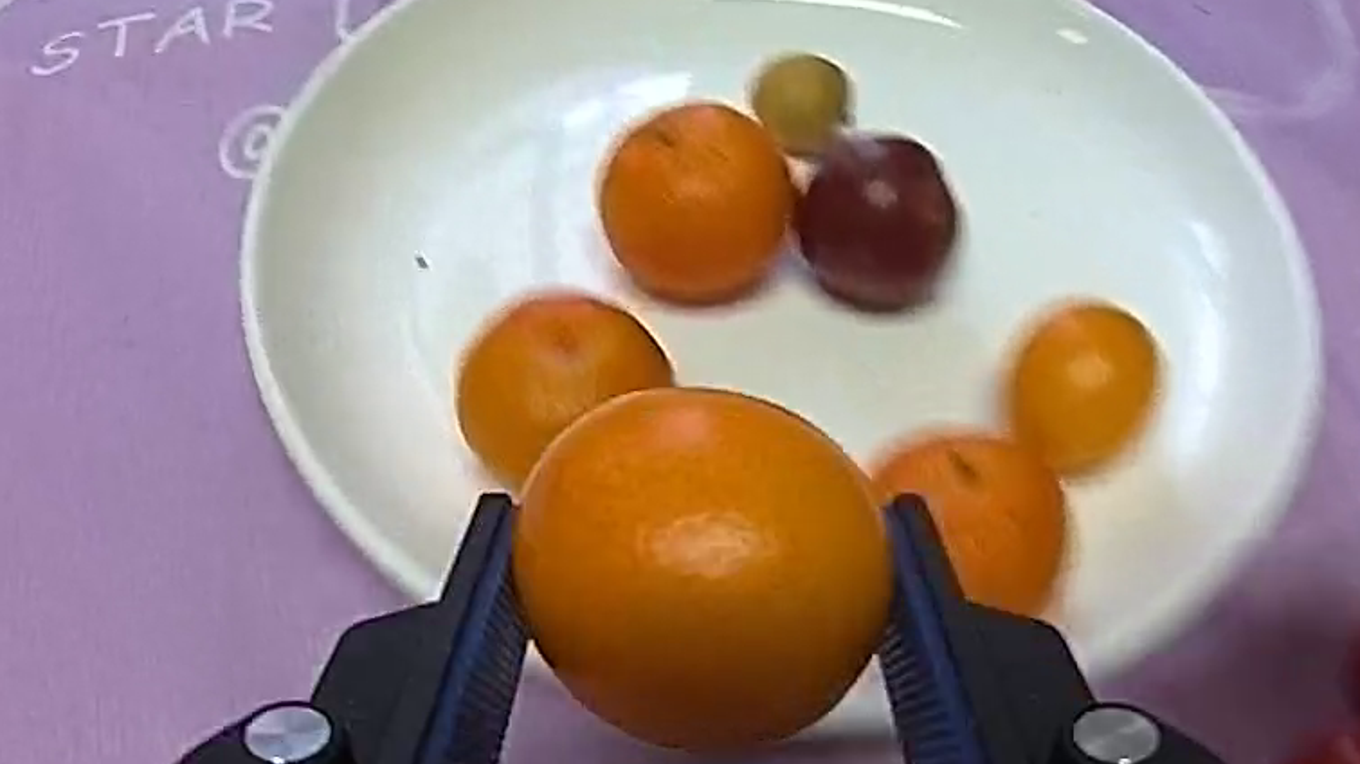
Q: Which way, left or right, should the dark brown fruit at [878, 218] be dragged across the image to reach the white plate at [427, 179]?
Options: left | right
A: left
Q: Based on the image, is the dark brown fruit at [878, 218] more than 6 centimetres across?
Options: No | Yes
A: No
